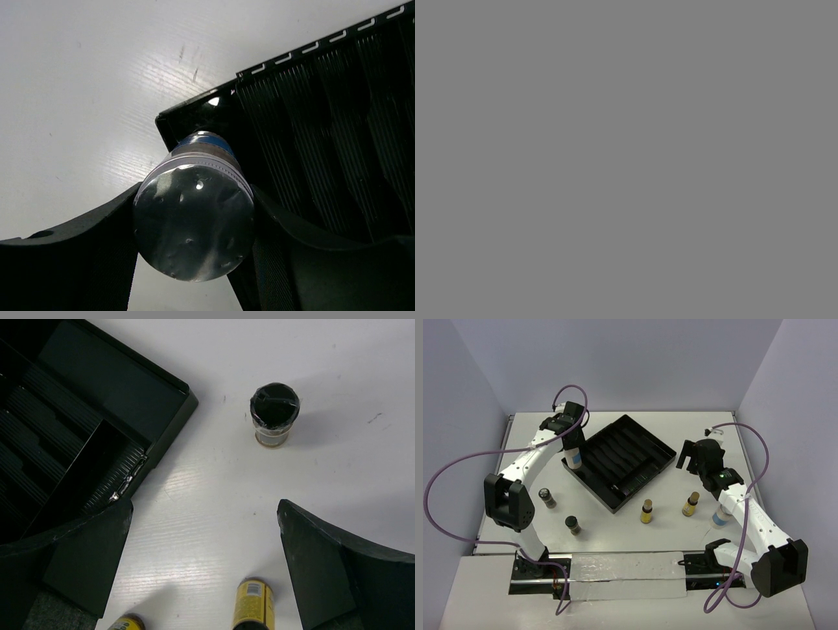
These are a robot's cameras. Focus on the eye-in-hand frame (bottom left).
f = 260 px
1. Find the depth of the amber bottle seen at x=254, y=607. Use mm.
232 mm
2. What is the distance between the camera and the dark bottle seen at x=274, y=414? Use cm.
21.4 cm
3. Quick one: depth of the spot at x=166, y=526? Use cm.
33.3 cm
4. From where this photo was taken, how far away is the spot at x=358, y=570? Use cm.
6.6 cm
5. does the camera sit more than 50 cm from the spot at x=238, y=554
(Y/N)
N
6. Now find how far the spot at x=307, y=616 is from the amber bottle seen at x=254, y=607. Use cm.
14.4 cm
